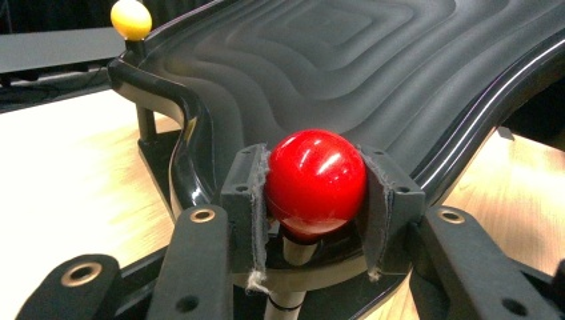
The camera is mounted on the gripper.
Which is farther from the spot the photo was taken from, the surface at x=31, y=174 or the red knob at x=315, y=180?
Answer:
The more distant is the surface at x=31, y=174.
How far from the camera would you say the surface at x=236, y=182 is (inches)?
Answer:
Somewhere near 3.2 in.
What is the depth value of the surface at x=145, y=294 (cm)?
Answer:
Roughly 6.5 cm from the viewpoint.
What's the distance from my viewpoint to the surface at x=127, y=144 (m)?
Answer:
Roughly 0.325 m from the viewpoint.
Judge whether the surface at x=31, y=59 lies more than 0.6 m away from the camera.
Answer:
yes
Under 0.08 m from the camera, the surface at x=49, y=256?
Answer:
no
